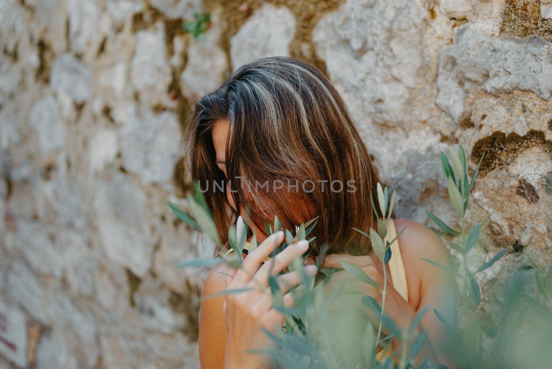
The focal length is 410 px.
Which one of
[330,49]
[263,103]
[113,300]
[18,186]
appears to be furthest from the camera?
[18,186]

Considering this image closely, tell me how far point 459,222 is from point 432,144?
22cm

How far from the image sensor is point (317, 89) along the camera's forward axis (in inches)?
42.5

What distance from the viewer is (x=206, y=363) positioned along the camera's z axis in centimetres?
108

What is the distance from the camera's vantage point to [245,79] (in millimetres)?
1081

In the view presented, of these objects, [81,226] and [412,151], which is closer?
[412,151]

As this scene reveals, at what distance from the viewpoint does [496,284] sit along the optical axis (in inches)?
36.3

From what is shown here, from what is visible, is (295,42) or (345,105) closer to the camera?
(345,105)

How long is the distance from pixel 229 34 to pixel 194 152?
1.80 feet

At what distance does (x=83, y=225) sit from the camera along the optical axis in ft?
7.12

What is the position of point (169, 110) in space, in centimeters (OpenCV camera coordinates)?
(-47, -33, 179)

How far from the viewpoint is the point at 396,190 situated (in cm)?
119

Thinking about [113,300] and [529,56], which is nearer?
[529,56]

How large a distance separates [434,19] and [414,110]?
232 millimetres

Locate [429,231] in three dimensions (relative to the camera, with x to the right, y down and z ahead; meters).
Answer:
(0.41, 0.13, 1.10)

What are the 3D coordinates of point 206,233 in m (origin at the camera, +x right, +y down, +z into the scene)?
(-0.07, 0.05, 0.41)

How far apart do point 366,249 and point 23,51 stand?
239 centimetres

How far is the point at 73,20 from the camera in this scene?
2104mm

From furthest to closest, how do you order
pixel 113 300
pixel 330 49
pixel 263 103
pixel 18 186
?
1. pixel 18 186
2. pixel 113 300
3. pixel 330 49
4. pixel 263 103

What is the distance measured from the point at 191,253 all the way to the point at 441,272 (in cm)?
107

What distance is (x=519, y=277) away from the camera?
17.5 inches

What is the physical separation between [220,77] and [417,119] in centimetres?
81

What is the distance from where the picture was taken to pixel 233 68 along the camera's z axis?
1.54 m
